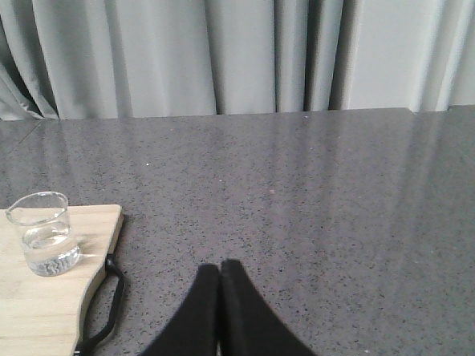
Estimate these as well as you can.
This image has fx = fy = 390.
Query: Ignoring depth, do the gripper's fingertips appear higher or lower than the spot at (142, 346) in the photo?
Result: higher
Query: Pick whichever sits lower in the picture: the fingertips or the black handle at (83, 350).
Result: the black handle at (83, 350)
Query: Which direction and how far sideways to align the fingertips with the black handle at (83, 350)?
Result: left: 3.9 in
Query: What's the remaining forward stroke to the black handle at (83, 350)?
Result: 5.2 in
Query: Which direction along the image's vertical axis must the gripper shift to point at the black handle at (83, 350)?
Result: down
